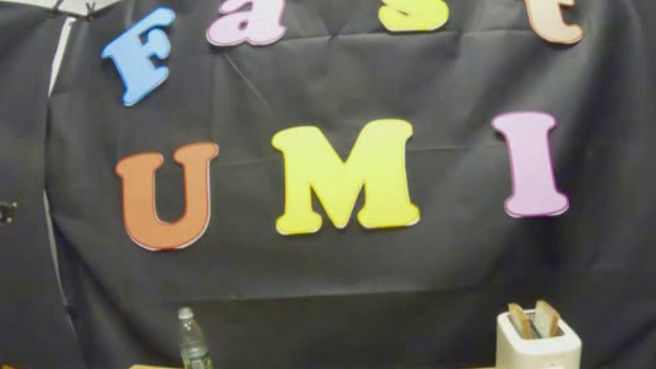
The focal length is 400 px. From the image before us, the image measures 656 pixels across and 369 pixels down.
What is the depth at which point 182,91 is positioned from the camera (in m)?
1.045

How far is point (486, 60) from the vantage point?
97.0 cm

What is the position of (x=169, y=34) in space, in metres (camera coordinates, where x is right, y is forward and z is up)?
(-0.504, 1.078, 0.560)

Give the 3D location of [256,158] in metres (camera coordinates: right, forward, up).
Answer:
(-0.185, 1.005, 0.082)

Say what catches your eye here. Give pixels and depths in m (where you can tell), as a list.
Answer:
- water bottle (195,350)
- white toaster (539,368): 0.488 m

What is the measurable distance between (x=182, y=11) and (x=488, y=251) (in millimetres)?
1218

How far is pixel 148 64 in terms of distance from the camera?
105.3cm

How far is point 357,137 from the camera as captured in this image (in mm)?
991

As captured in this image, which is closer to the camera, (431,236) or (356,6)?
(431,236)

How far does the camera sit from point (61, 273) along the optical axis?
913mm

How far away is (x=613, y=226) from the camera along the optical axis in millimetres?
827

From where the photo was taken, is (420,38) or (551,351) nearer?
(551,351)

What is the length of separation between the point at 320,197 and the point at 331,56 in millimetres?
442

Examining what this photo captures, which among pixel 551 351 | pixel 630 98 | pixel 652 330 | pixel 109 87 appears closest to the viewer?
pixel 551 351

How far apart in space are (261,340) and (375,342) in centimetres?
29.1

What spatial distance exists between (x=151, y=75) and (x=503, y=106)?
3.246 feet

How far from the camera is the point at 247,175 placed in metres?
0.998

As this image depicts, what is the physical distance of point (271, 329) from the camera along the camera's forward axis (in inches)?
35.85
